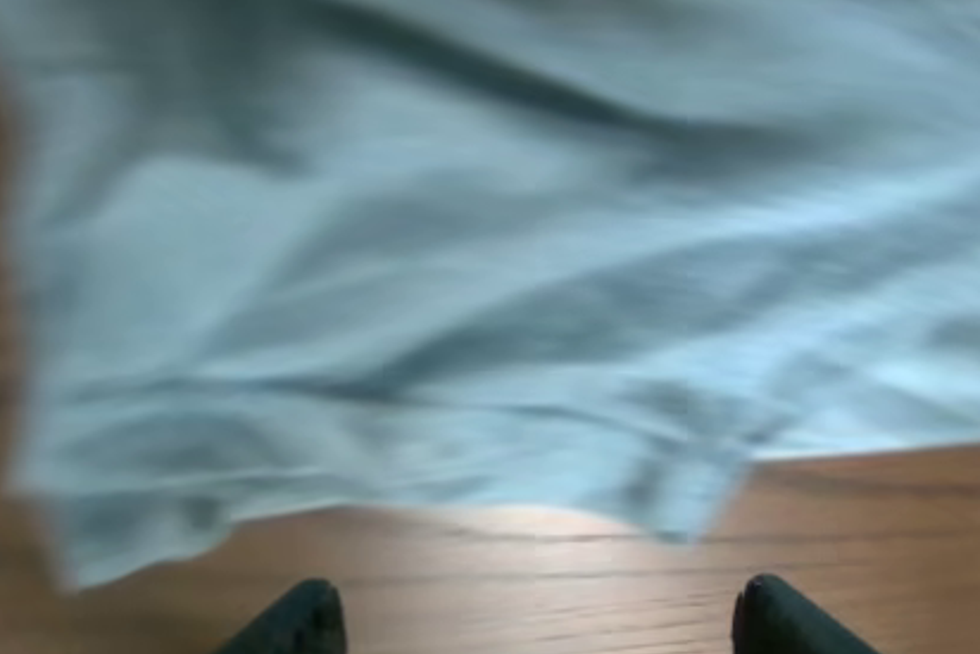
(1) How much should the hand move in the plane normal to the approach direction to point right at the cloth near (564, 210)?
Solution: Right by 0.6 centimeters, up by 2.4 centimeters
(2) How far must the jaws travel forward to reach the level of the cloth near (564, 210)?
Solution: 9.4 centimeters
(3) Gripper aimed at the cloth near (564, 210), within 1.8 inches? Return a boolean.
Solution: True
